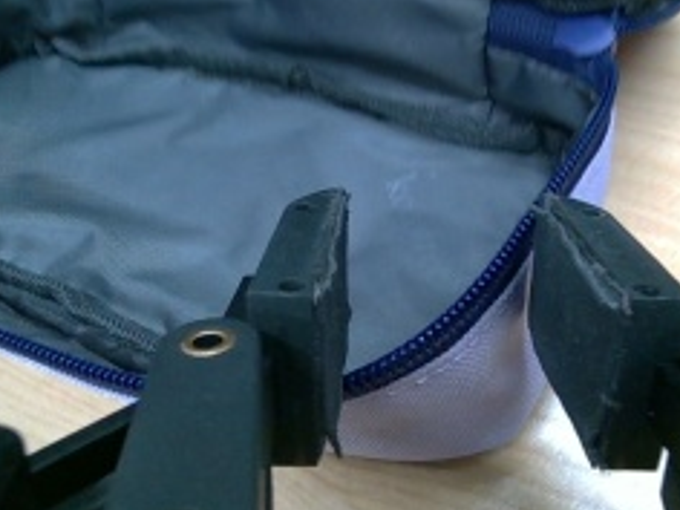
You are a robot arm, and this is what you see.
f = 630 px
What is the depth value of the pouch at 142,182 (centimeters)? 18.1
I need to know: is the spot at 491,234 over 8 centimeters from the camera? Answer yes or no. yes
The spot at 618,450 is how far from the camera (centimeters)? 7.4
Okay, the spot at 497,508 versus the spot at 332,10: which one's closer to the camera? spot at 497,508
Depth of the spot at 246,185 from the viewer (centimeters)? 17.3
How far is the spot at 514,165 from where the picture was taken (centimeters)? 15.8
